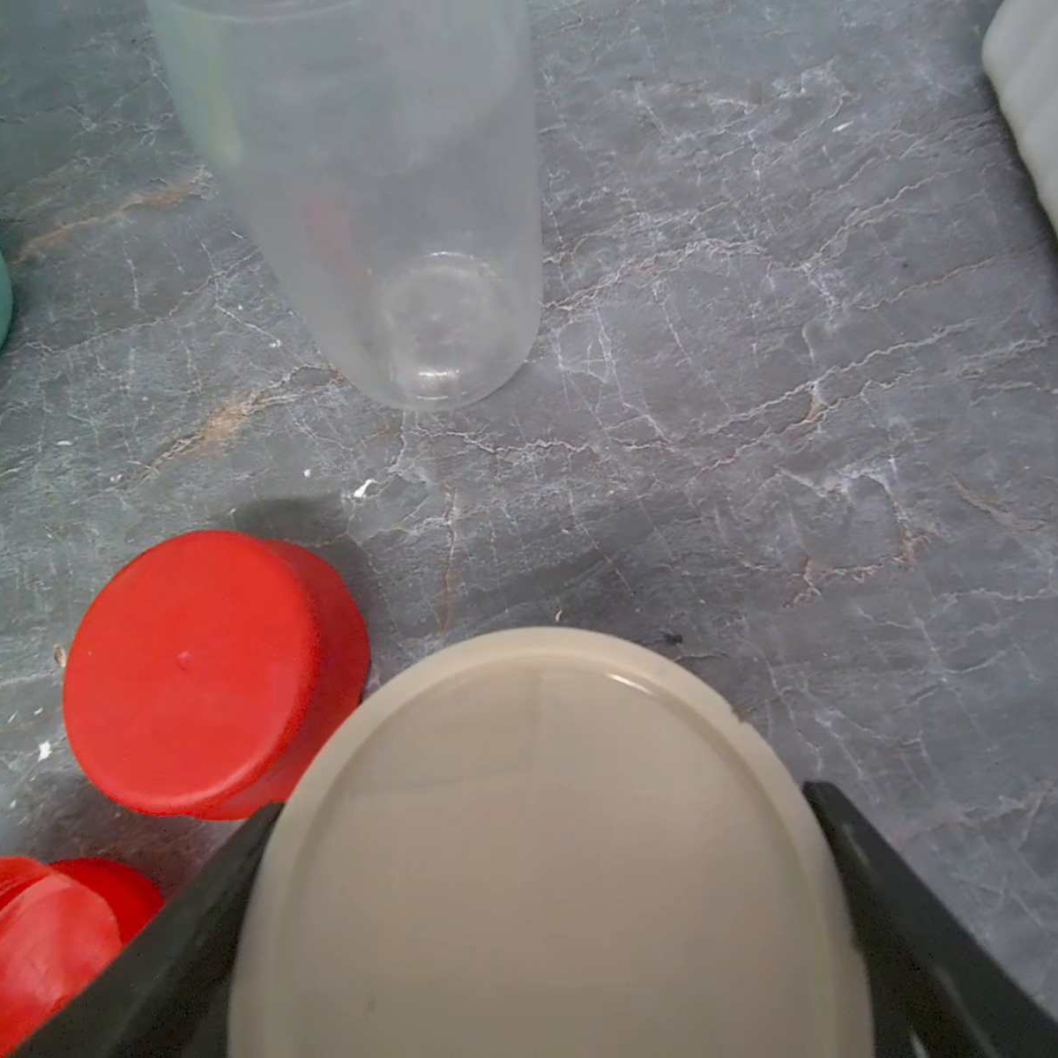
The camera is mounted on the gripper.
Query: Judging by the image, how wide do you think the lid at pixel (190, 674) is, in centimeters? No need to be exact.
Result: 6
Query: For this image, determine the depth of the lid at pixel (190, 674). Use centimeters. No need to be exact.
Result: 15
